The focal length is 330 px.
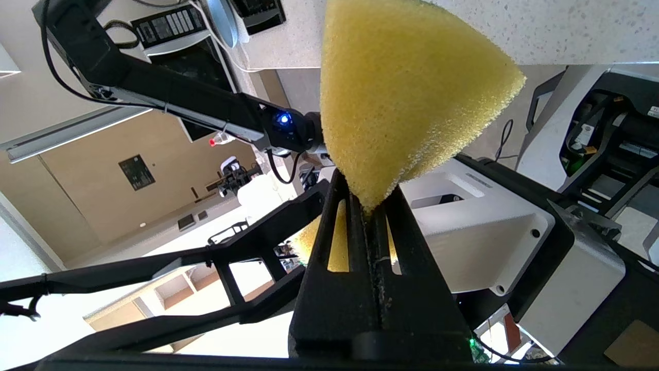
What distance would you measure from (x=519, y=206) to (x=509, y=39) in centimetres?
19.1

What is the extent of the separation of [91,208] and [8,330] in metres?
1.600

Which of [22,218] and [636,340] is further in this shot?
[22,218]

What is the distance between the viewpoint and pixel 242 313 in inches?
10.08

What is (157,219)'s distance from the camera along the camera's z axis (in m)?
4.244

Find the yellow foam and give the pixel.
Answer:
(406, 97)

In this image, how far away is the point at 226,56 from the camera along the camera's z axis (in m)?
1.473

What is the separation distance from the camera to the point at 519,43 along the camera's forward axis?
0.985ft

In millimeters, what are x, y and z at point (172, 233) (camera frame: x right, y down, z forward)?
(-1902, 563, 3855)

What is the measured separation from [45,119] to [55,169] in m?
2.520

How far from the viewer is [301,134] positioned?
64.0 cm

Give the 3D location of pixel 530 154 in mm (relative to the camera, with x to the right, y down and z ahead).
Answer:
(657, -106, 1089)

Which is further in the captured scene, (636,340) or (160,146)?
(160,146)

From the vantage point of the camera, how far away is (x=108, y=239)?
400.8cm

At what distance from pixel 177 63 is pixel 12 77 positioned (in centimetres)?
83.1

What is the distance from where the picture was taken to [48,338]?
2.864 metres

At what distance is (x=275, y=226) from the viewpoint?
33.0 centimetres

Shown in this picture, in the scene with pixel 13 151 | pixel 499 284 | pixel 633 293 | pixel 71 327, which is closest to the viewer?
pixel 633 293
